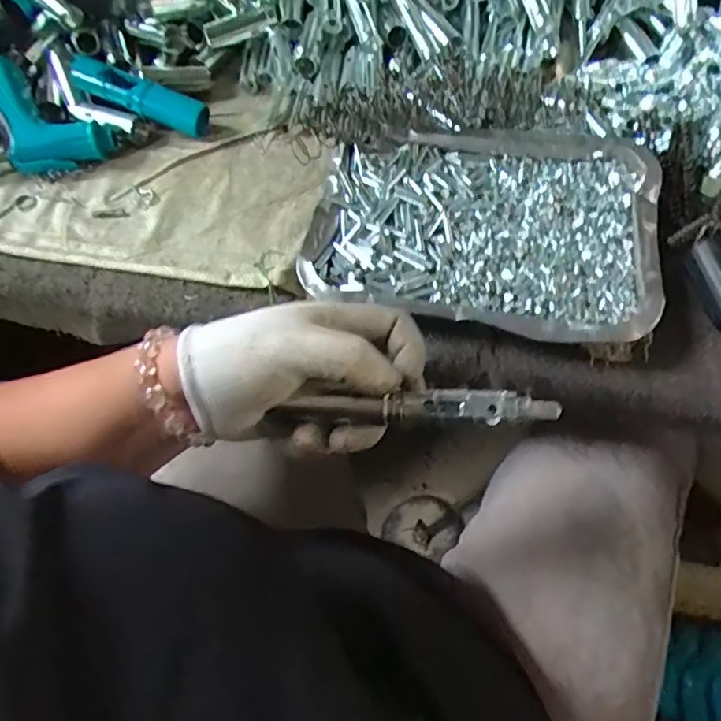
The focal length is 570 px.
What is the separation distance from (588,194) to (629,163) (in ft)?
0.131

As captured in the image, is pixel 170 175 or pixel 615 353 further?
pixel 170 175

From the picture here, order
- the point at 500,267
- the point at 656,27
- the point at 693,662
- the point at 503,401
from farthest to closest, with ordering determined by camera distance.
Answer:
the point at 693,662 → the point at 656,27 → the point at 500,267 → the point at 503,401

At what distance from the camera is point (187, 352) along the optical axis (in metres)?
0.295

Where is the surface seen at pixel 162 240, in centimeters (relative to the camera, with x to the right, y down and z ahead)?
(-16.0, -9.7, 46.4)

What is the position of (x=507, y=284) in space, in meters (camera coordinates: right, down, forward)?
(0.106, -0.055, 0.411)

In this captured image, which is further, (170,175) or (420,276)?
(170,175)

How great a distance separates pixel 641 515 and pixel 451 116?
0.357m

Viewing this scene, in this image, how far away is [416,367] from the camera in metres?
0.312

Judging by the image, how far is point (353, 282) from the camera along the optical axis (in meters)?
0.411

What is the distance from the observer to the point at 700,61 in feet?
1.615

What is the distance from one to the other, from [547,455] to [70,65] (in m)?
0.541

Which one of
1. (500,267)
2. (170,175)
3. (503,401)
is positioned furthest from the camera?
(170,175)

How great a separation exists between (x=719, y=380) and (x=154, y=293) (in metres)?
0.406

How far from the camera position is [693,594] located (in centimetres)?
63.5

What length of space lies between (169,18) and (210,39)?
0.132 feet

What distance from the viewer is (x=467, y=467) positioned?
924mm

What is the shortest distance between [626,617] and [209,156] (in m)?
0.495

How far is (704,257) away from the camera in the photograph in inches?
15.59

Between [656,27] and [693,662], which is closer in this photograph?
[656,27]

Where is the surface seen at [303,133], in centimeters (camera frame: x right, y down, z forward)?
(-5.0, -20.2, 50.6)

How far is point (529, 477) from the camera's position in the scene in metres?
0.472

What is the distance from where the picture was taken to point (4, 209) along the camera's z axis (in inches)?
19.29
